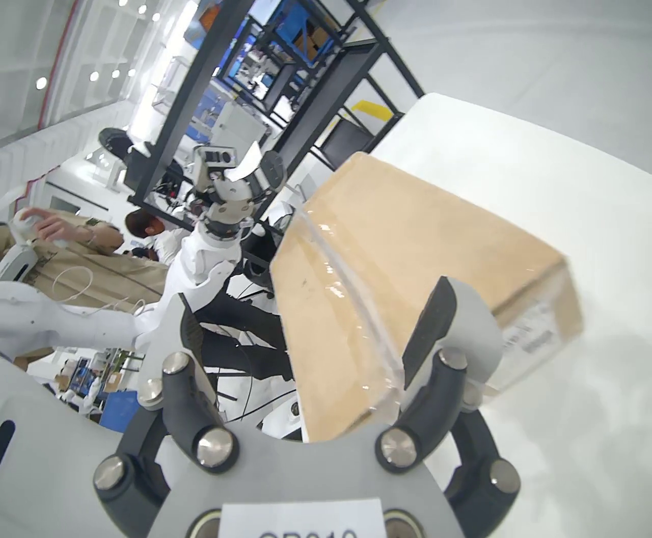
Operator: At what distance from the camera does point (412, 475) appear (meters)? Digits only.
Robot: 0.051
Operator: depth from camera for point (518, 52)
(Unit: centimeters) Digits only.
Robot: 116.7
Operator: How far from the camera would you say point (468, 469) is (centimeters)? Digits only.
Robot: 6.4
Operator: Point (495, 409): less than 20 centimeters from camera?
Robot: no
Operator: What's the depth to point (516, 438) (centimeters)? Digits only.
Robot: 23.2
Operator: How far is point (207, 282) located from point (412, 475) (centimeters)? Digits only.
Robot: 49.9
